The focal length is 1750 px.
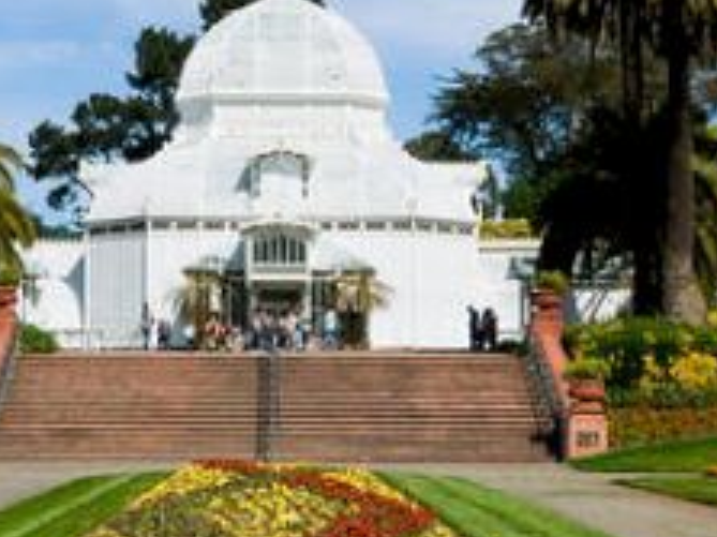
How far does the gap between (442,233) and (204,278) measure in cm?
839

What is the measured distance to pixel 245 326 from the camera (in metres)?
58.4

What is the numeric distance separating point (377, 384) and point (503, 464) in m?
5.48

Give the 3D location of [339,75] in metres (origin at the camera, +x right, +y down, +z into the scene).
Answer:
(-0.74, -7.21, 65.88)

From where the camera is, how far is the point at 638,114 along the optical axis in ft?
146

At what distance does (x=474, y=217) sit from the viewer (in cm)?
6160

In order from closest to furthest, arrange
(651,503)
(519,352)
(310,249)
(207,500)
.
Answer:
(207,500) < (651,503) < (519,352) < (310,249)

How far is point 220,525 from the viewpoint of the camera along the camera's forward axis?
18191mm

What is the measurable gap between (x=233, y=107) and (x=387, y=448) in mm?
29609

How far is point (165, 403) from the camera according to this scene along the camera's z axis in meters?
39.7

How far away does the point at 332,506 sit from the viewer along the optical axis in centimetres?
2086

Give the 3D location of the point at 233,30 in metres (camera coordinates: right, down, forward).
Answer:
(-4.79, -9.04, 66.85)

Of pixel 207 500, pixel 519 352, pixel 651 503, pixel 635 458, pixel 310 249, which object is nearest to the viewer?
pixel 207 500

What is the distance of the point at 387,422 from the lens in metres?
38.7

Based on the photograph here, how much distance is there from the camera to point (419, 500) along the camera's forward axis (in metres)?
23.5

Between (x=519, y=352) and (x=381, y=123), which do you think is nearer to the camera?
(x=519, y=352)

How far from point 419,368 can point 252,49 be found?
2674cm

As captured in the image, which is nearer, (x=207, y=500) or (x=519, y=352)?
(x=207, y=500)

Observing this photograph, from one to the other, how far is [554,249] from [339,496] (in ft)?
80.6

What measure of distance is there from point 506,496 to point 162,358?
18.5m

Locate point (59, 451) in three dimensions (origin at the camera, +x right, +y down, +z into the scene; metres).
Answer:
(-6.44, 3.95, 37.27)

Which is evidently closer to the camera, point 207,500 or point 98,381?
point 207,500

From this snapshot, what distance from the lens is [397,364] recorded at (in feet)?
138
